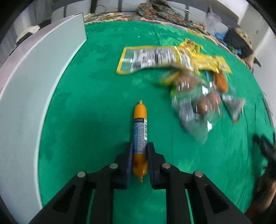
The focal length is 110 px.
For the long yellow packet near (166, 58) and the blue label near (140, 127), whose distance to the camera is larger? The long yellow packet, I'd say.
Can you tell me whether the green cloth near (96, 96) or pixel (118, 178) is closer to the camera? Pixel (118, 178), I think.
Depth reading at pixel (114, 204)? Close to 94 millimetres.
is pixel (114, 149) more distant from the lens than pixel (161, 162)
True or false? True
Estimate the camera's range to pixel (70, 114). I'd estimate 132 millimetres.
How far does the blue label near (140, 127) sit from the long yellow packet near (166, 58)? Roughly 126 millimetres in a straight line.
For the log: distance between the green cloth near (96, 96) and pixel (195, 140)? Around 158 millimetres, point to point.
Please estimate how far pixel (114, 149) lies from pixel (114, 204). 72 millimetres
